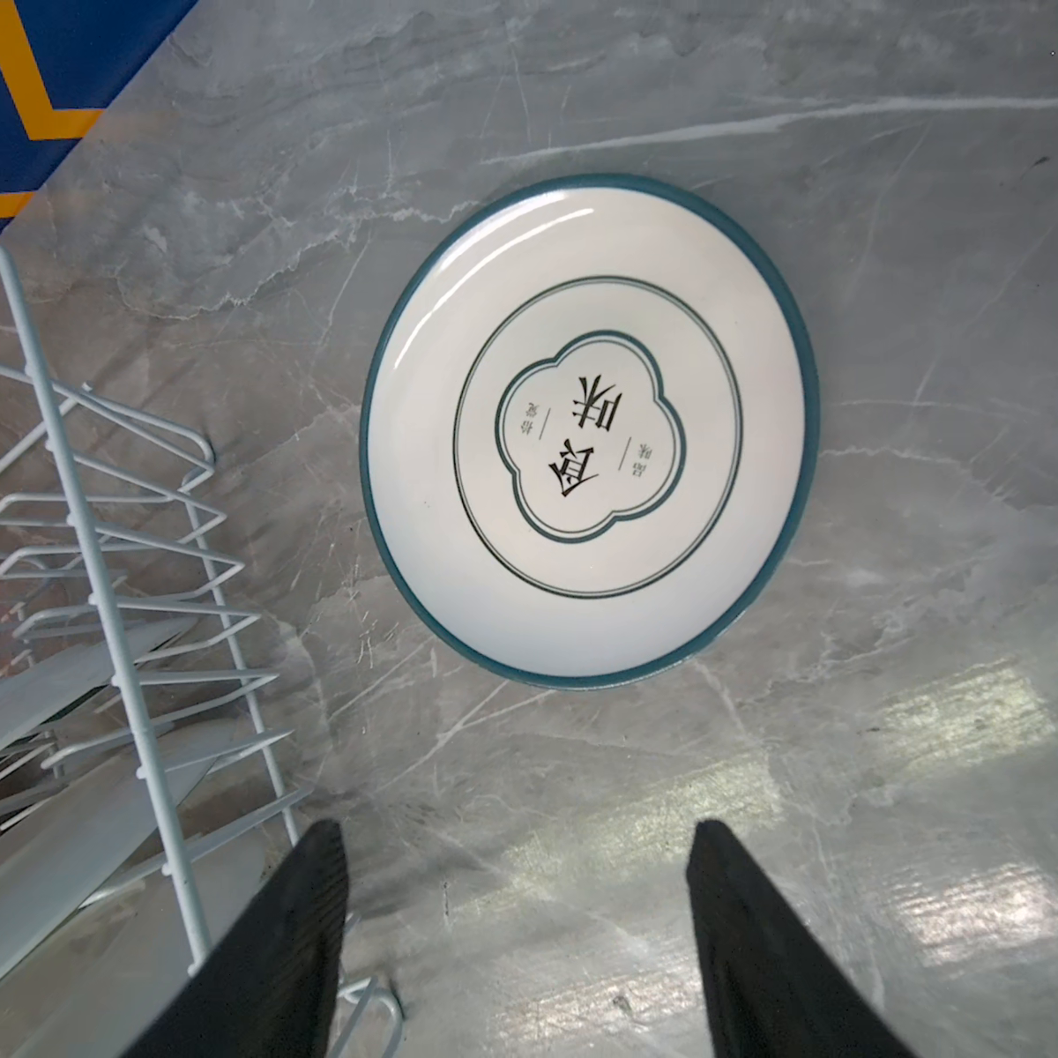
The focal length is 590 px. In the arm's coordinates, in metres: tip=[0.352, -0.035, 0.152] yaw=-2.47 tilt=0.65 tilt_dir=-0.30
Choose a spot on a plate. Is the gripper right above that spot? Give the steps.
Plate: at (591, 413)
Going straight down, the gripper lands at: (669, 676)
Gap right in the picture ≈ -0.028 m
Gap up in the picture ≈ 0.094 m
Picture right, in the arm's axes = (cos(yaw), sin(yaw)) = (cos(-2.47), sin(-2.47)) = (-0.783, -0.622)
Picture up, in the arm's axes = (-sin(yaw), cos(yaw)) = (0.622, -0.783)
Move = gap right * picture right + gap up * picture up = -0.028 * (-0.783, -0.622) + 0.094 * (0.622, -0.783) = (0.080, -0.056) m
Goal = tip + move = (0.352, -0.035) + (0.080, -0.056) = (0.432, -0.091) m
Length of the move = sqrt(0.080^2 + (-0.056)^2) = 0.098 m
Lined up (within 0.02 m)? 0.098 >= 0.02, so no
